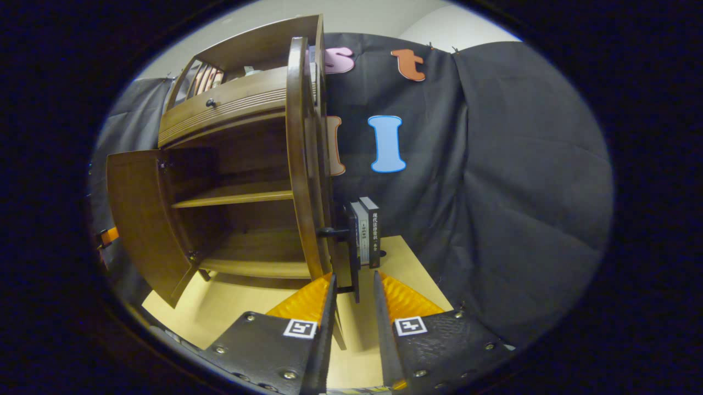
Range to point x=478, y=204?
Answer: 72.0 centimetres, roughly.
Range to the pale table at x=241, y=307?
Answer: 40.6 centimetres, roughly.
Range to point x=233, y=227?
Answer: 71.6 centimetres, roughly.
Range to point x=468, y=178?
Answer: 76.6 centimetres, roughly.
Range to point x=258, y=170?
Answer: 63.1 centimetres, roughly.
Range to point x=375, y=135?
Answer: 73.6 centimetres, roughly.
